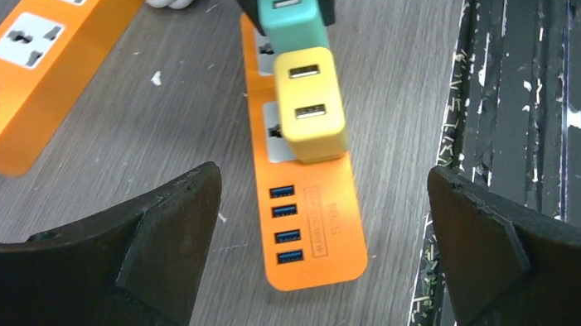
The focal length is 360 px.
Centering the tool tip on the yellow plug located at (x=308, y=98) calls for a sideways translation of 6 mm left.
Centering the tool tip on the orange socket strip located at (x=43, y=55) calls for a sideways translation of 171 mm left.
The approach depth from the fingertips to the yellow plug located at (x=308, y=98) is about 21 mm.
